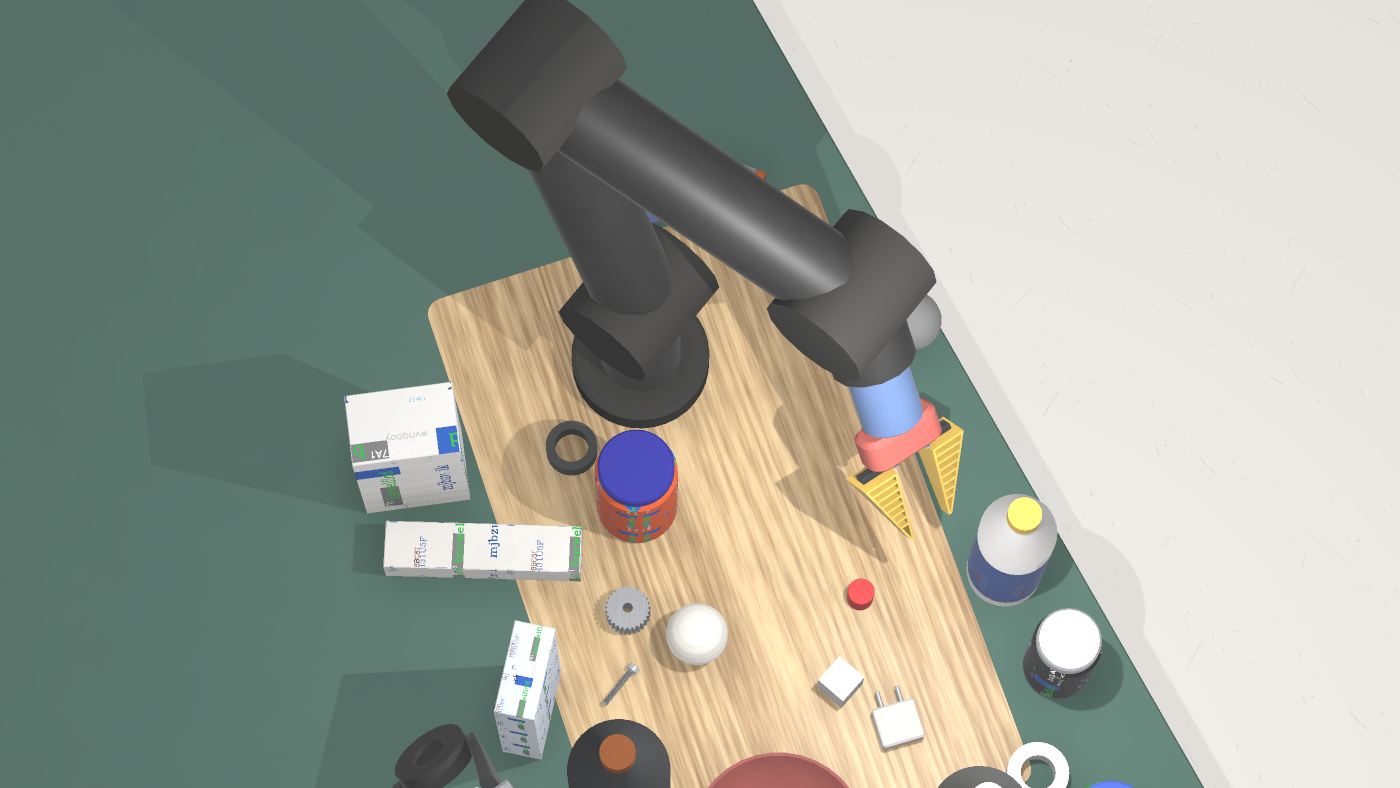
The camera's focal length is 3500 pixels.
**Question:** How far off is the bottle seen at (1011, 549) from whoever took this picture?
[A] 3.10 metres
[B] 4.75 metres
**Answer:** A

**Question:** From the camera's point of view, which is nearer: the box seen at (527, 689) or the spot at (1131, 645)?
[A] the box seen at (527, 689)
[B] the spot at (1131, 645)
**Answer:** A

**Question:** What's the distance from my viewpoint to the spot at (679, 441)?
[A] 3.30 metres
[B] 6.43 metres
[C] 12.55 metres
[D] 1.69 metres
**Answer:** A

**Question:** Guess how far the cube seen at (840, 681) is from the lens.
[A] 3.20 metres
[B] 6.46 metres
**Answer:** A

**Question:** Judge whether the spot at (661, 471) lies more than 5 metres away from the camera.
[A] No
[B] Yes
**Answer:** A

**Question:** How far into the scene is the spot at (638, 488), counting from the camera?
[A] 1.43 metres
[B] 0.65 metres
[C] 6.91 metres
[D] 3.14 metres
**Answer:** D

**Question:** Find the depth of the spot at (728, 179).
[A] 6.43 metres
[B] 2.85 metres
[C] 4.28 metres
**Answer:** B

